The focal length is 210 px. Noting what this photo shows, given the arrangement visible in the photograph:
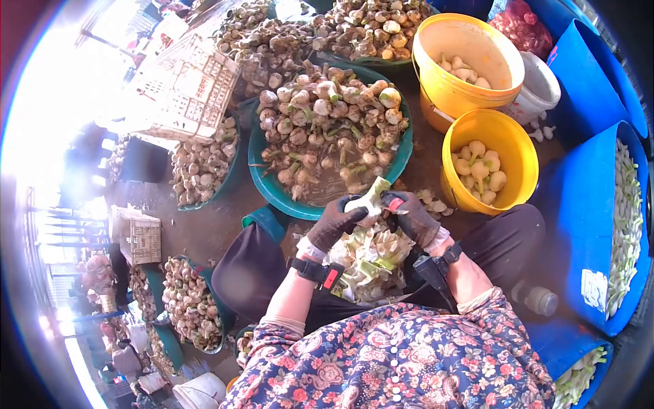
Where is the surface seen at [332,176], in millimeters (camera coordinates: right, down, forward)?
(-30, -106, 661)

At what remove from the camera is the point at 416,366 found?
16.6 cm

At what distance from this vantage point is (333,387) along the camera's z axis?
16.6 centimetres

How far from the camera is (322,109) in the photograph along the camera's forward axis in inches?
21.67

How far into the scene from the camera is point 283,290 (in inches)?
13.89

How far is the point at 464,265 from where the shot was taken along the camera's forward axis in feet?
1.039

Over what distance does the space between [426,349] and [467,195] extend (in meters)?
0.346

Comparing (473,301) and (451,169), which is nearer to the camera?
(473,301)

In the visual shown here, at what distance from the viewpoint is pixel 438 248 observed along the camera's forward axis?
0.344 metres

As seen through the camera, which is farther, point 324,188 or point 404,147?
point 324,188

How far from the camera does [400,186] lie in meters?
0.677

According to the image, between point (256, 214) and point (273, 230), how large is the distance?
7.6cm

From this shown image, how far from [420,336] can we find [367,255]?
0.324 m

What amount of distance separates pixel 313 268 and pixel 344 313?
0.155m

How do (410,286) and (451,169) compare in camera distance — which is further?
(410,286)

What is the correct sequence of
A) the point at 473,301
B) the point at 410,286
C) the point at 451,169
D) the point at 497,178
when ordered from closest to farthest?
1. the point at 473,301
2. the point at 451,169
3. the point at 497,178
4. the point at 410,286

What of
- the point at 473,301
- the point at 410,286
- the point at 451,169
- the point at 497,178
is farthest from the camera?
the point at 410,286

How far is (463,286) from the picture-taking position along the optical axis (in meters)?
0.309

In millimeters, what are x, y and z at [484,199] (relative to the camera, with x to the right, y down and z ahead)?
(463, -34, 568)

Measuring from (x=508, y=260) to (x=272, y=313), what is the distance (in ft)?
1.502

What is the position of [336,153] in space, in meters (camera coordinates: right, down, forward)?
(-0.018, -0.183, 0.667)

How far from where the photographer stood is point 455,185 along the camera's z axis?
43.1 centimetres

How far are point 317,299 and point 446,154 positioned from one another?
43.2 cm
